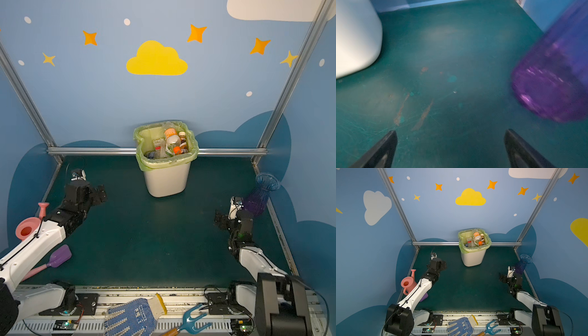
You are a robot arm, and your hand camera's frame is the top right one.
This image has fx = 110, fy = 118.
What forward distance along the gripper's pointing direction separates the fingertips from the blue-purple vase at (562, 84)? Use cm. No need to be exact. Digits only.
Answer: 4
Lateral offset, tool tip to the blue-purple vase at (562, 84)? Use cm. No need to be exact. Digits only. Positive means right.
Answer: 12
